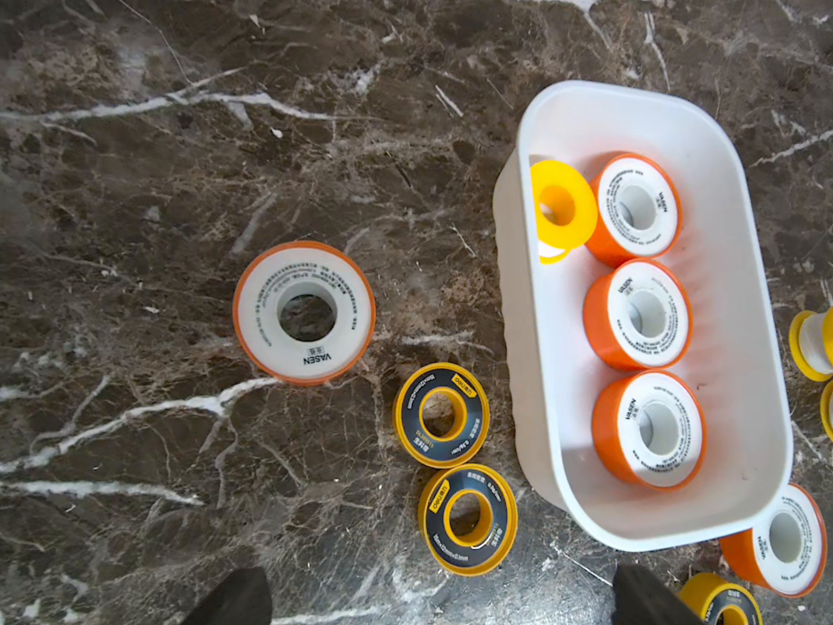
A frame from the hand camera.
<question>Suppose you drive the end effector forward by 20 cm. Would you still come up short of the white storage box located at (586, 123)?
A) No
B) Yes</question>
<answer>B</answer>
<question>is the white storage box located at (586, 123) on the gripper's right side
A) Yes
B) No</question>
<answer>A</answer>
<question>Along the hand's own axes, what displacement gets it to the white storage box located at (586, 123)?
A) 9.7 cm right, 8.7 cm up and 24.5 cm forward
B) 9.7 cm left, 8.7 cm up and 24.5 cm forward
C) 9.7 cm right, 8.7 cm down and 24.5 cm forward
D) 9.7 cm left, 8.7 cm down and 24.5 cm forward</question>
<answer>A</answer>
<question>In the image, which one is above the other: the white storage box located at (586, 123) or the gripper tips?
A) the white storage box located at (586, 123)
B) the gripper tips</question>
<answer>A</answer>
